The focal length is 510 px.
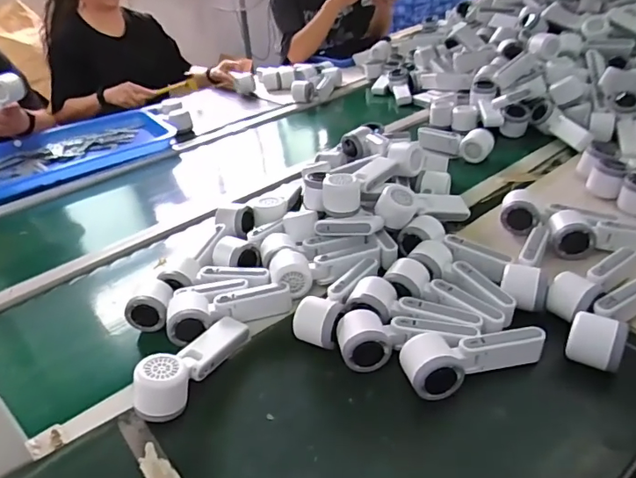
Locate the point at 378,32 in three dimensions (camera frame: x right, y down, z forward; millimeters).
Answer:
(232, -794, 1957)

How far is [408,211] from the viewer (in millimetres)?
780

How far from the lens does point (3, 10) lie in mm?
2369

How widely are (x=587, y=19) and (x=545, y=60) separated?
204mm

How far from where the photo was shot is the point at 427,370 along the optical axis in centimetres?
55.5

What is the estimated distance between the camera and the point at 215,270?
0.744 m

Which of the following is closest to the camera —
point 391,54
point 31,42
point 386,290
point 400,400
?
point 400,400

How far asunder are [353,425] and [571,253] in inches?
16.86

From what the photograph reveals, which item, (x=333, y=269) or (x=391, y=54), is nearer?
(x=333, y=269)

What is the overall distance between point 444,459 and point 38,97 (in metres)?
1.606

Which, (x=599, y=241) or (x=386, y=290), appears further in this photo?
(x=599, y=241)

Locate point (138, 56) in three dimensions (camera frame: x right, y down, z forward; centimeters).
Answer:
(-63.0, -63.9, 178.0)

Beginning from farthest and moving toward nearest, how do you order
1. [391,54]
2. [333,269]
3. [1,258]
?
1. [391,54]
2. [1,258]
3. [333,269]

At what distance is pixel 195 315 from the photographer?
66.9 centimetres

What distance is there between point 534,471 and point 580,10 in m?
1.254

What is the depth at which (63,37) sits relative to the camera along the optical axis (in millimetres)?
1655

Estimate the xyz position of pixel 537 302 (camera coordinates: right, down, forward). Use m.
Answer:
(0.281, 0.082, 0.651)

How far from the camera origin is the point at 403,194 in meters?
0.784

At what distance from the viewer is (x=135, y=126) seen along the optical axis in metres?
1.432

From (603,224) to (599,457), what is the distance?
0.372 m

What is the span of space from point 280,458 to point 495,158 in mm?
831

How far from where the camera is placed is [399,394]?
58.5 centimetres
